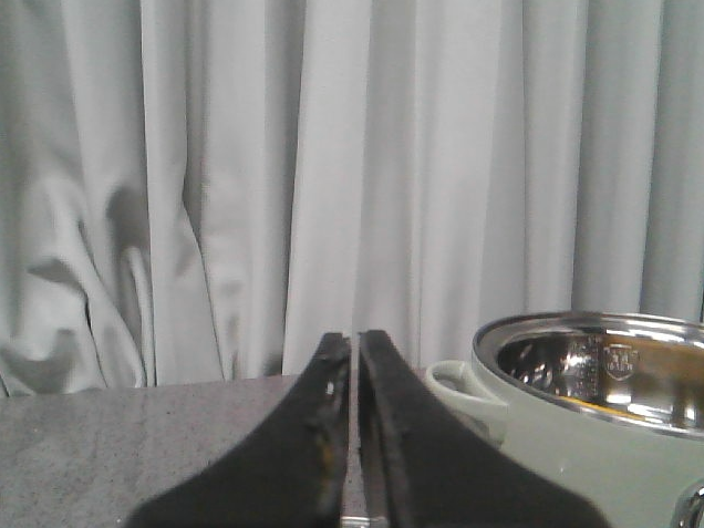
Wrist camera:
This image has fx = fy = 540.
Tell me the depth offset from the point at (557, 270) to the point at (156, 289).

That's about -12.2cm.

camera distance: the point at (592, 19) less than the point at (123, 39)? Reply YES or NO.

NO

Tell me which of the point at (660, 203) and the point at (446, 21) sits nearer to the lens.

The point at (446, 21) is closer to the camera.

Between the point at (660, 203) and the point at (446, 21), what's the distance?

They're about 41.5cm apart.

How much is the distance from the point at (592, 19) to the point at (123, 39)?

They're about 59.1cm apart.

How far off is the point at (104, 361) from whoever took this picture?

Roughly 64.5cm from the viewpoint.

